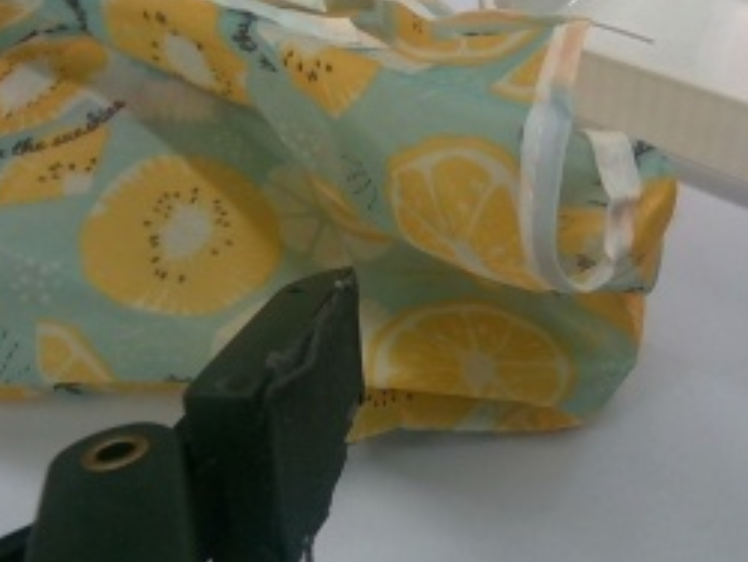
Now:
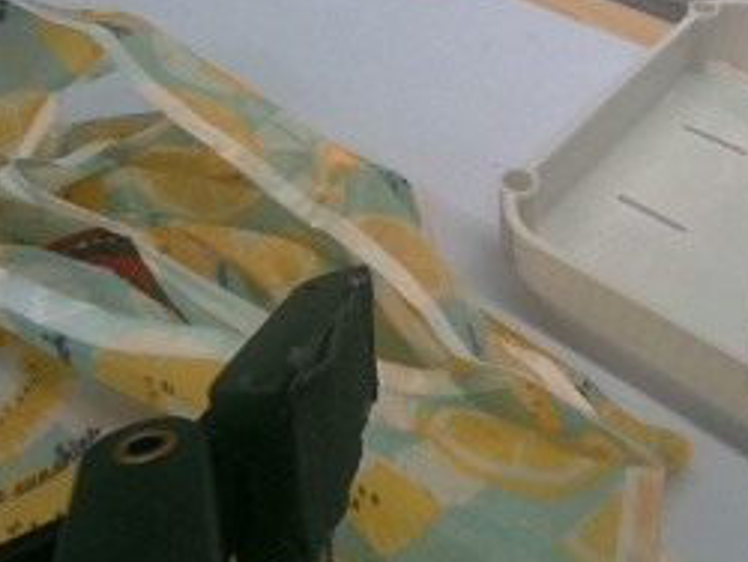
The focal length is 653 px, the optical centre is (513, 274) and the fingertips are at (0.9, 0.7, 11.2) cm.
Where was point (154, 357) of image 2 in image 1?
out of view
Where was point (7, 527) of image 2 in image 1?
[50, 166]
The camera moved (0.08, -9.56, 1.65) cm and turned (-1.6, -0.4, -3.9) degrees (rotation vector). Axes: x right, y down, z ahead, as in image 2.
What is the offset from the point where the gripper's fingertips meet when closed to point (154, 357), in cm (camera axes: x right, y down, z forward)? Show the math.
In image 1: out of view, so can't triangulate
Depth ≈ 14.3 cm
Right of the camera = (x − centre x) × depth / focal length = (154 − 513) × 14.3 / 653 = -7.9 cm
Down from the camera = (y − centre y) × depth / focal length = (357 − 274) × 14.3 / 653 = 1.8 cm
Offset = (right, down, depth) − fingertips = (-7.9, 1.8, 14.3) − (0.9, 0.7, 11.2) = (-8.8, 1.1, 3.1) cm
Would closing now pinch that exact spot? no
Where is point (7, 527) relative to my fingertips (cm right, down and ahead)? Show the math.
In image 1: (50, 166)
Lens distortion: small
Without the rotation = (50, 166) rotated by (1.6, 0.4, 3.9) degrees = (63, 117)
Parallax in y = 117 − 527 = -410 px
Pixels from centre = 117 − 274 = -157 px
Depth = (focal length × move down − pixels from centre × move ahead) / parallax = (653 × (-9.56) − (-157) × 1.65) / (-410) = (-6242.68 − (-259.05)) / (-410) = -5983.63 / (-410) = 14.6 cm
Right of the camera = (x − centre x) × depth / focal length = (7 − 513) × 14.6 / 653 = -11.3 cm
Down from the camera = (y − centre y) × depth / focal length = (527 − 274) × 14.6 / 653 = 5.7 cm
Offset = (right, down, depth) − fingertips = (-11.3, 5.7, 14.6) − (0.9, 0.7, 11.2) = (-12.2, 5.0, 3.4) cm
Would closing now pinch that exact spot? no
